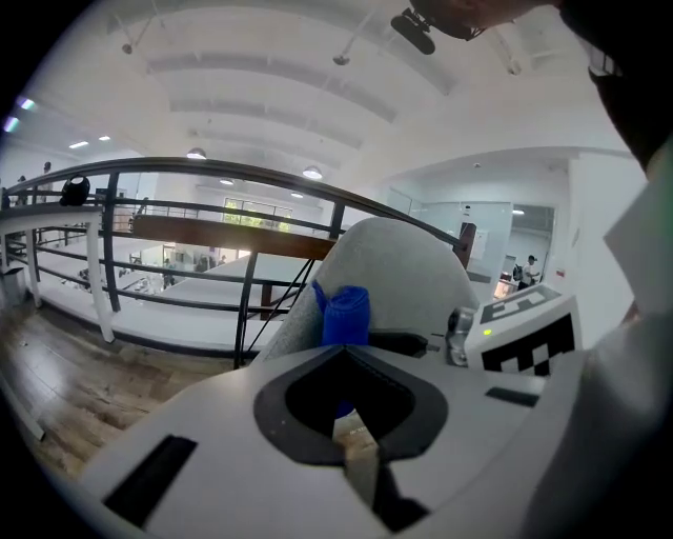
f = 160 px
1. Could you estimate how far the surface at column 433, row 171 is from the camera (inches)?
84 inches
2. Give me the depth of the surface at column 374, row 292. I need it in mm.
191 millimetres
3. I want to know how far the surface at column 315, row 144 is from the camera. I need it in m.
4.07 metres
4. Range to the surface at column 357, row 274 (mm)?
185 millimetres
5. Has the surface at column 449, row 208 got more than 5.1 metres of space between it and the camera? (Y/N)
N
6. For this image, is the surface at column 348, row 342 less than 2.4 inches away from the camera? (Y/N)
N
